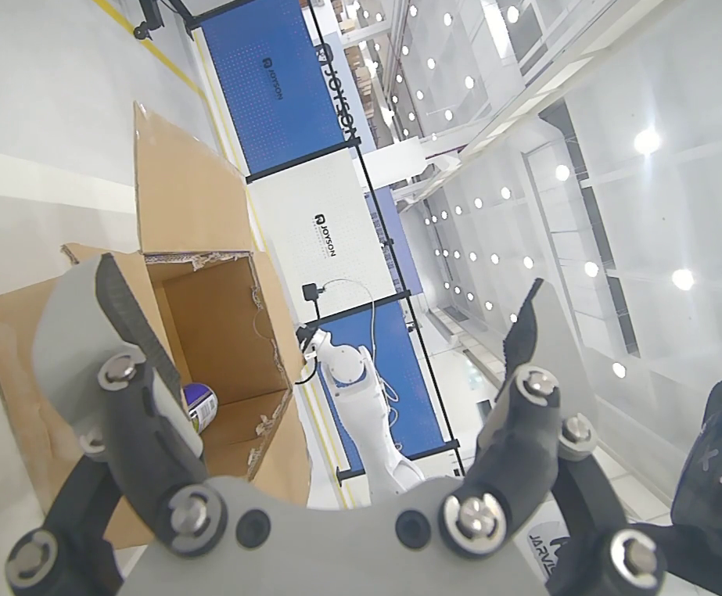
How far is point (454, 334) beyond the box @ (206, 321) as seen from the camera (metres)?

Roughly 6.47 m.

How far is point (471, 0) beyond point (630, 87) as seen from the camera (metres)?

Roughly 0.81 m.

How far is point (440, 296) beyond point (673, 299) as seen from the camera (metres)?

Roughly 3.02 m.

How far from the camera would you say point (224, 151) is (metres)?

Roughly 3.13 m.

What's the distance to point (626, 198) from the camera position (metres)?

Roughly 4.53 m.

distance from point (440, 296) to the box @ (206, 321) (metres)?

Roughly 7.08 m.

